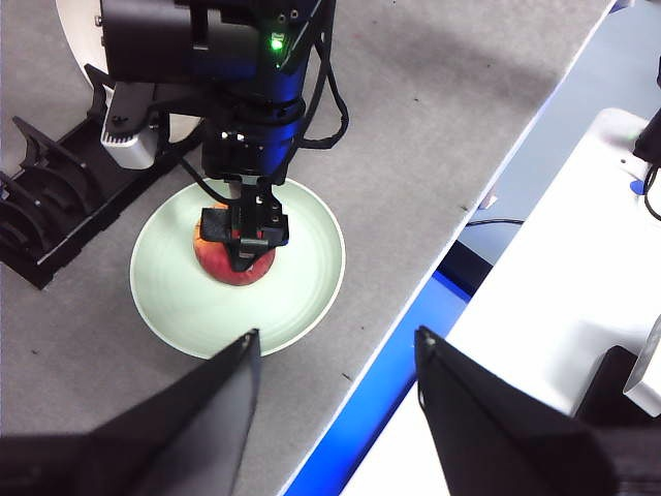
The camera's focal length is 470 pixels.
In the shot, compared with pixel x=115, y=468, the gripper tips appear higher.
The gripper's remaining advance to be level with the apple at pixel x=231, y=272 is 268 mm.
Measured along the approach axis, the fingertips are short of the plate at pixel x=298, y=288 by 303 mm.
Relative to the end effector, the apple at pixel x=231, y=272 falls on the left.
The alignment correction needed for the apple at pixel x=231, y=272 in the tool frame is 93 mm to the left and 90 mm down.
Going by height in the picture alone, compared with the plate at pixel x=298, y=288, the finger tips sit lower.
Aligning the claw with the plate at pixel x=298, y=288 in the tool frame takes 39 mm to the left and 123 mm down.
